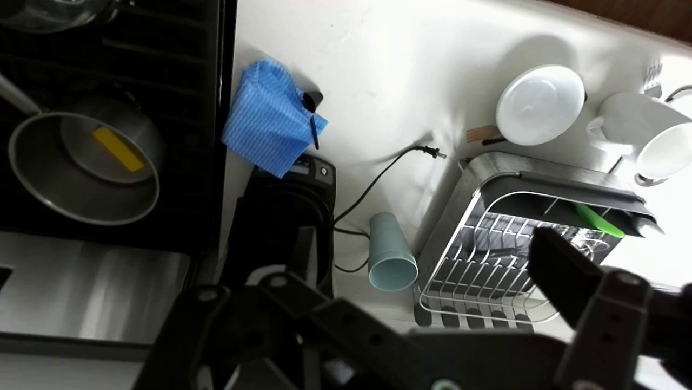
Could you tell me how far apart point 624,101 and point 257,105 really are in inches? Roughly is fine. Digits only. 24
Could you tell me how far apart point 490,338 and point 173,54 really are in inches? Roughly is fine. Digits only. 22
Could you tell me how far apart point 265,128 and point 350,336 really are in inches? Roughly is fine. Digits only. 23
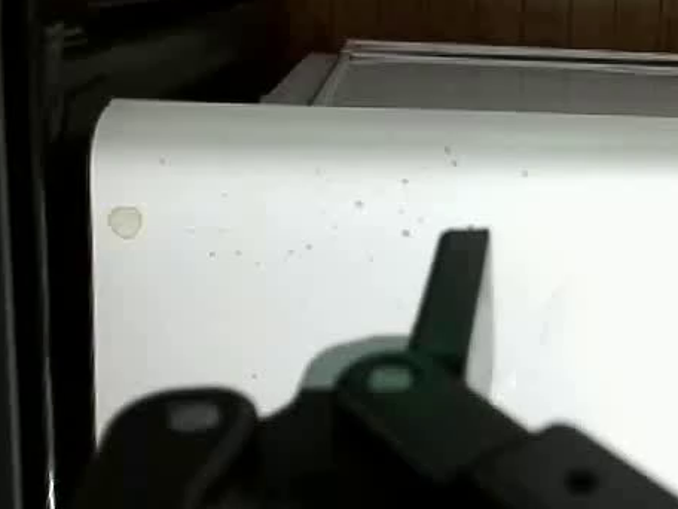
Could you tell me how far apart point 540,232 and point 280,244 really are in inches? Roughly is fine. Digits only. 4
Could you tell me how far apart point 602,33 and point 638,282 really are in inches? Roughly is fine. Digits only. 42
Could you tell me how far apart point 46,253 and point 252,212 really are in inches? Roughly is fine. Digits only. 3
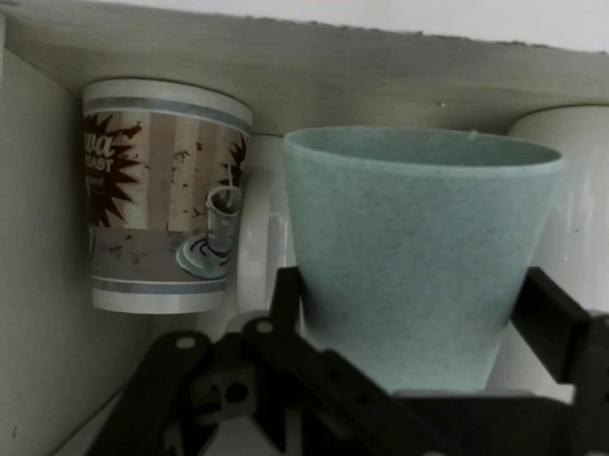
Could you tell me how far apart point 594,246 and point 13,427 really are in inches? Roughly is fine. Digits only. 11
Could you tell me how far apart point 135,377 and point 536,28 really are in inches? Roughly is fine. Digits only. 7
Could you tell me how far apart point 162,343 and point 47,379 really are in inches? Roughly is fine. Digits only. 7
